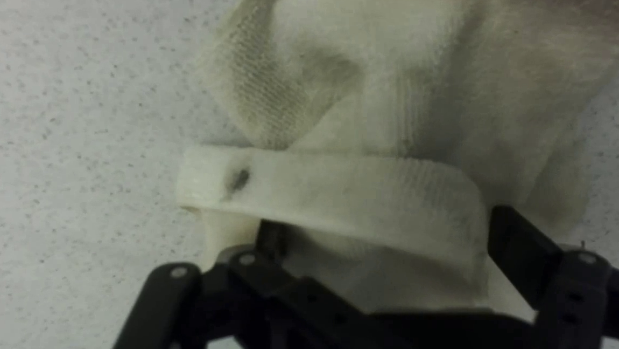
Q: Answer this for the image: the spot at (x=110, y=235) closer to the camera than the cloth located at (x=420, y=120)?
A: no
Q: Need depth of the spot at (x=462, y=31) from the camera. A rough figure will do.
A: 5 inches
Q: Could you work out the distance between the spot at (x=177, y=80) and the spot at (x=326, y=89)? A rough figure will do.
A: 2 inches
